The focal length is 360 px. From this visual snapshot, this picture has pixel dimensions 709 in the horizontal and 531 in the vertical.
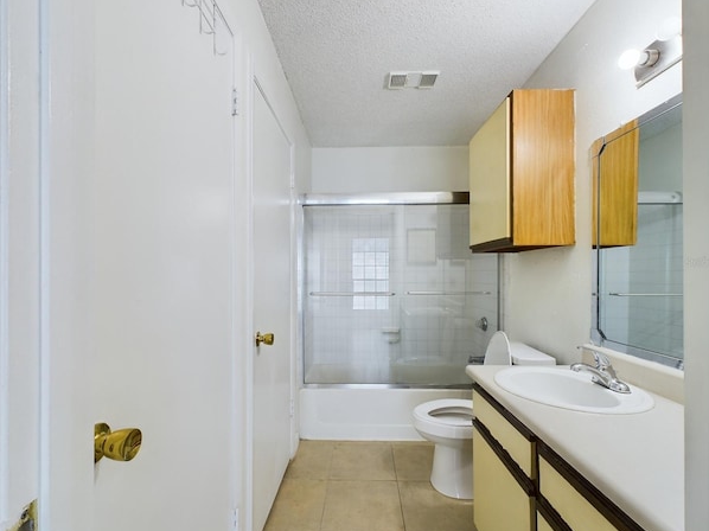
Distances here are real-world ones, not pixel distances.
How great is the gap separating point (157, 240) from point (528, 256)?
2.10m

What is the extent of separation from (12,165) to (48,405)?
25cm

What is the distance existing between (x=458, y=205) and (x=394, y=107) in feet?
3.08

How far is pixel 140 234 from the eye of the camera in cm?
71

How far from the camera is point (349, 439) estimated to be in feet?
8.87

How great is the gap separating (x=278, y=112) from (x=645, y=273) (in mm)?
1788

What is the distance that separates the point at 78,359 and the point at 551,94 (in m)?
2.03

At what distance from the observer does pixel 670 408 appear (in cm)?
110

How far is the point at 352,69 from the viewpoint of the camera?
207 centimetres

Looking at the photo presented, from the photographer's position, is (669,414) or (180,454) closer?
(180,454)

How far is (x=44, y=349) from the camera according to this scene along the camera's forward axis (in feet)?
1.22

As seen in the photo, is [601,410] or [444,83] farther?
[444,83]

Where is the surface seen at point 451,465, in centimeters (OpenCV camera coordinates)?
(54, 112, 203)

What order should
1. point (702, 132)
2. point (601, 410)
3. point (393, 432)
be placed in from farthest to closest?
point (393, 432) > point (601, 410) > point (702, 132)

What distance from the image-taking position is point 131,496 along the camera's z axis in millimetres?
704

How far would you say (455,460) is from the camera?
2021mm

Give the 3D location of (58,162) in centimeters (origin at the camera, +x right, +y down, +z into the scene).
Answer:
(-32, -11, 39)

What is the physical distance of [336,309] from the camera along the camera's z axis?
3006mm

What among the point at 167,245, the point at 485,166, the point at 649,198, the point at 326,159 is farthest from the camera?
the point at 326,159

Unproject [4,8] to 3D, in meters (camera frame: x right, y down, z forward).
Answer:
(-0.33, -0.24, 0.33)

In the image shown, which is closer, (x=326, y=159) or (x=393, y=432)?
(x=393, y=432)

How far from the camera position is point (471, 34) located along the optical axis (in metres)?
1.78

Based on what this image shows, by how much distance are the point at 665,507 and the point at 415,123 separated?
2.65m
